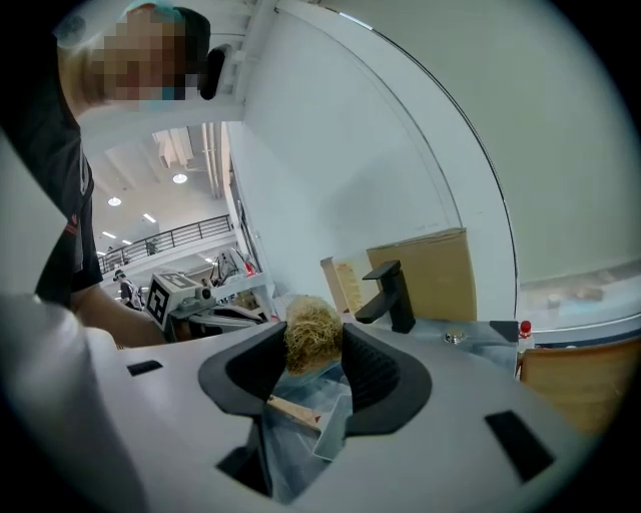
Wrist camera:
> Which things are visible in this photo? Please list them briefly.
Gripper jaws, tan fibrous object, cardboard, black faucet-like object, person, railing.
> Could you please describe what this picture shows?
The picture shows a wide-angle view of a bright indoor space, with black gripper jaws around a tan, fibrous object in the foreground and a person at the upper left.
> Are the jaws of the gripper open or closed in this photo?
The jaws of the gripper are partly open.
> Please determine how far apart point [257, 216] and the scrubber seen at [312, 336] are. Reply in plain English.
Roughly 71.2 inches.
